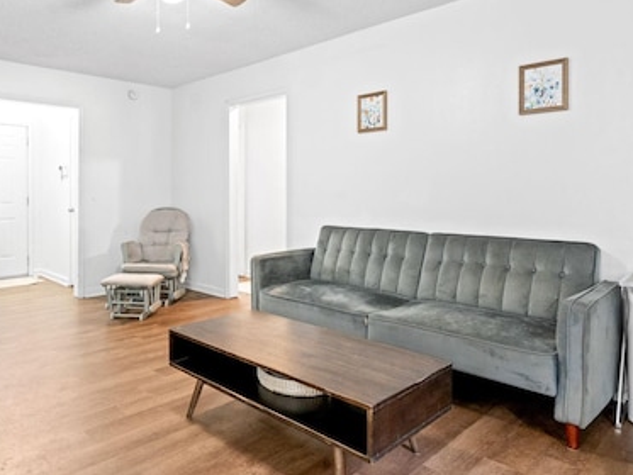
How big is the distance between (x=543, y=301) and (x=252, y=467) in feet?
6.19

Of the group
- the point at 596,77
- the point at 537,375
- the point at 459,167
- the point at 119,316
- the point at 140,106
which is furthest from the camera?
the point at 140,106

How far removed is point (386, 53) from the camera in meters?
3.81

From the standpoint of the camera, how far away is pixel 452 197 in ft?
11.8

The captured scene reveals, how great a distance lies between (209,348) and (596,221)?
2307mm

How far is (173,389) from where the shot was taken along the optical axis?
2785 millimetres

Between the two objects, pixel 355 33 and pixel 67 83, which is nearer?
pixel 355 33

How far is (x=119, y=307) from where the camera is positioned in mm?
4223

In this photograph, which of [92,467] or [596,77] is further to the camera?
[596,77]

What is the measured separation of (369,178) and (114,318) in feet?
8.41

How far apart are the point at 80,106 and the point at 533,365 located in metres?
4.73

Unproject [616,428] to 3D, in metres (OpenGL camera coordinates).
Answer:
(1.43, -0.92, -2.75)

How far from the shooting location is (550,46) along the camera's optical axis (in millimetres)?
3114

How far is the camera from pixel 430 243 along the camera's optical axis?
138 inches

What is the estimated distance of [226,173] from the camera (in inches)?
203

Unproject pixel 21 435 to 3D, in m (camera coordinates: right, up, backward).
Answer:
(-1.41, -0.95, -2.16)

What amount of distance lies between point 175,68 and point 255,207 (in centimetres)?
226

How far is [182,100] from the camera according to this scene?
559 centimetres

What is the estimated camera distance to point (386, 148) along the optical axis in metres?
3.89

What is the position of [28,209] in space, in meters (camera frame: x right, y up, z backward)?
(-3.97, 0.37, -6.00)

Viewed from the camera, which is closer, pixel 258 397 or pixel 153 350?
pixel 258 397

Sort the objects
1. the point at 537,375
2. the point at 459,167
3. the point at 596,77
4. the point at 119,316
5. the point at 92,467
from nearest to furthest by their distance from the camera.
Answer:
the point at 92,467, the point at 537,375, the point at 596,77, the point at 459,167, the point at 119,316

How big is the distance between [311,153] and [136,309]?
2166 millimetres
